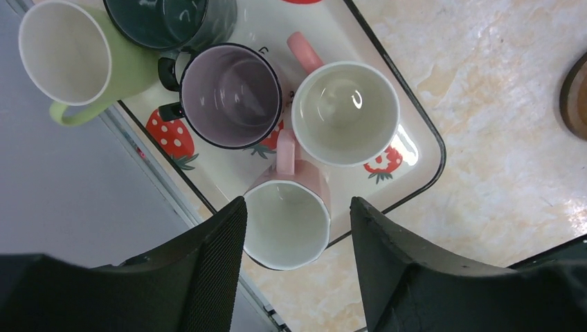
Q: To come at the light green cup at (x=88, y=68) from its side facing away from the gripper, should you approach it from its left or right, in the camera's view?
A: left
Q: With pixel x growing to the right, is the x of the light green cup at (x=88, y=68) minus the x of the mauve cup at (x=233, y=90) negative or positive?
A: negative
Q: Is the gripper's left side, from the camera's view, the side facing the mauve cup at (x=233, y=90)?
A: yes
